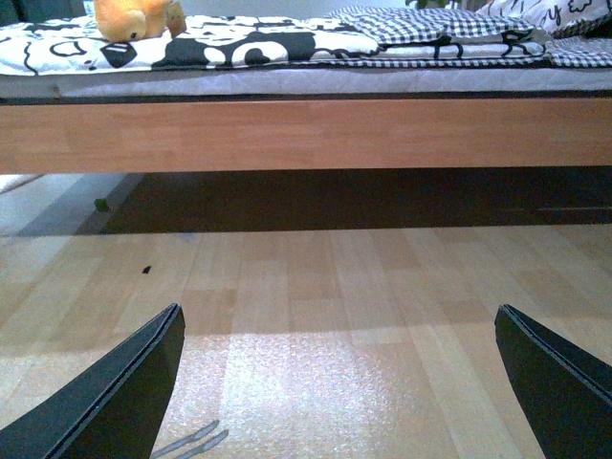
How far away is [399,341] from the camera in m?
0.800

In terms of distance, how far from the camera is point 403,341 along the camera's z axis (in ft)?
2.625

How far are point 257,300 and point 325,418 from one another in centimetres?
34.2

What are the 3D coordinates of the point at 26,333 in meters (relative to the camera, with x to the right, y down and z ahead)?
(-0.604, 0.215, 0.812)

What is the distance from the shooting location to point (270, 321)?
85.5cm

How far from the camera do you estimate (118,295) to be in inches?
36.18

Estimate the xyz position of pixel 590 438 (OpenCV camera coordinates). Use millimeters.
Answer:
(54, 39, 72)

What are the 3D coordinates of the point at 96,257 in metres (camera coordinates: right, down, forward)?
(-0.582, 0.066, 1.047)

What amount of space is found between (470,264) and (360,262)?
296 mm

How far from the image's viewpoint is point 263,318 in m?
0.860

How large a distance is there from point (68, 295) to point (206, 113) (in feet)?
1.818

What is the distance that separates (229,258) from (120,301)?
28.9 centimetres

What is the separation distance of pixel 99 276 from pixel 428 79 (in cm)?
94.7

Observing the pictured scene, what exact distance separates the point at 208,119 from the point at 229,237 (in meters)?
0.387

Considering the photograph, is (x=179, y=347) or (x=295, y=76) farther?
(x=295, y=76)

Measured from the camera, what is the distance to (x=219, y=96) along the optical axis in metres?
0.880

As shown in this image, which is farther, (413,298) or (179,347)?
(413,298)

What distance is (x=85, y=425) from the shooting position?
6.4cm

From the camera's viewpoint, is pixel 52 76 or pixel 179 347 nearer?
pixel 179 347

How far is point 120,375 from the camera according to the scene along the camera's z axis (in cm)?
7.5

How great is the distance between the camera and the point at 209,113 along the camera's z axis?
85.1cm
